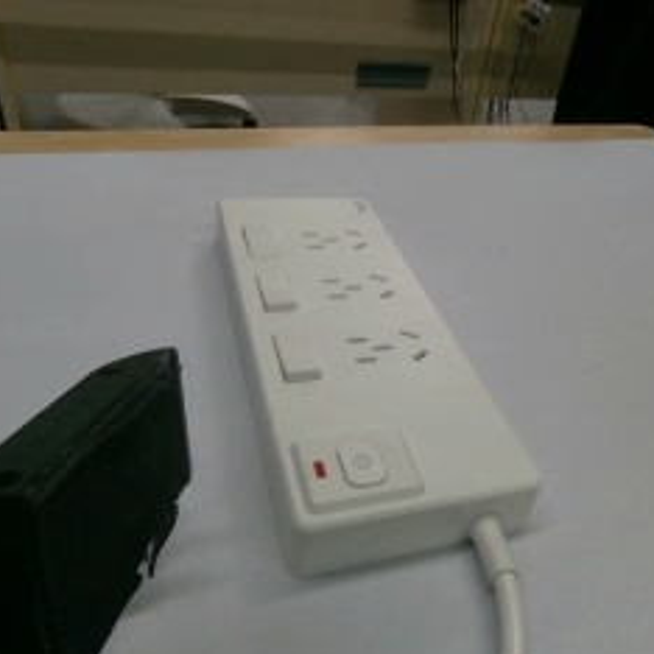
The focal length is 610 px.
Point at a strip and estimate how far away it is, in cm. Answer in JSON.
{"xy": [364, 364], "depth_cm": 23.9}
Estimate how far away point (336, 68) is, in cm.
151.9
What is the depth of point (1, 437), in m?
0.22
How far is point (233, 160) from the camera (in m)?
0.43
